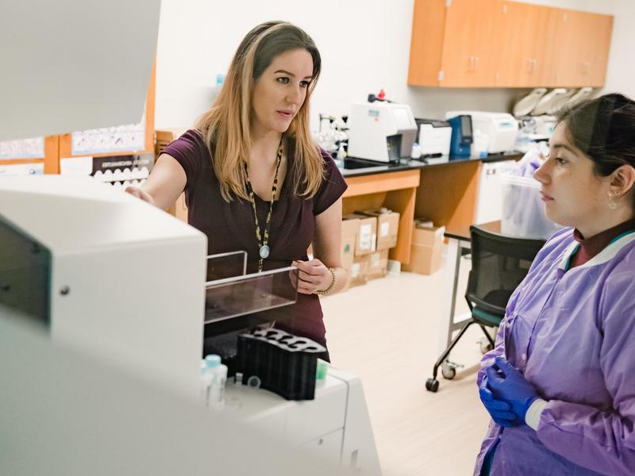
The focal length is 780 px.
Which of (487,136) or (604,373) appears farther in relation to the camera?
(487,136)

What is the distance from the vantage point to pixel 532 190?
214 cm

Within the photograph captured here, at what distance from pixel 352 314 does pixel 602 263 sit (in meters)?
1.37

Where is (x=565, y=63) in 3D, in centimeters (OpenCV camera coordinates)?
(100, -71, 321)

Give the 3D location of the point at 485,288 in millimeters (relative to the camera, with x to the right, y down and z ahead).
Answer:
(509, 153, 2404)

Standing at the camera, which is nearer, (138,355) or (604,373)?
(138,355)

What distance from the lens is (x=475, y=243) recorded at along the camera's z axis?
93.6 inches

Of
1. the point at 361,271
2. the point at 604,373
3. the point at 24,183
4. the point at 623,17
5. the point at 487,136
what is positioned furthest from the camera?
the point at 487,136

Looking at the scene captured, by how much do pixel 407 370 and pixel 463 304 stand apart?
762 mm

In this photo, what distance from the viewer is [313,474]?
1.34 ft

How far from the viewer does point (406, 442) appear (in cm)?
168

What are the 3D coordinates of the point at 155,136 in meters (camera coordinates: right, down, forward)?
(-0.56, -0.35, 2.68)

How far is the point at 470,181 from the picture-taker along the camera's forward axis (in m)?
4.19

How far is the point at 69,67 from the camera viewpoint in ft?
2.32

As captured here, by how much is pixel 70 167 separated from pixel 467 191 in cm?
254

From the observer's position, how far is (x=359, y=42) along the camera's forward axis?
358 cm

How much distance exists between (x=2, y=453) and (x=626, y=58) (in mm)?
1674

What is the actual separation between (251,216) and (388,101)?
261 centimetres

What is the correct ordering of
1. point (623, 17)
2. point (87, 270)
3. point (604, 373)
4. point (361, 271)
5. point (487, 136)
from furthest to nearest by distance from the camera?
point (487, 136)
point (361, 271)
point (623, 17)
point (604, 373)
point (87, 270)

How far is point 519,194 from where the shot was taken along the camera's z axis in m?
2.27

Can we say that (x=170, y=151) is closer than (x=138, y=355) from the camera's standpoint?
No

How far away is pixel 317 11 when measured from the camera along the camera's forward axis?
10.6 feet

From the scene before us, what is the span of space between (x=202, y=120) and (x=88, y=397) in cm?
78
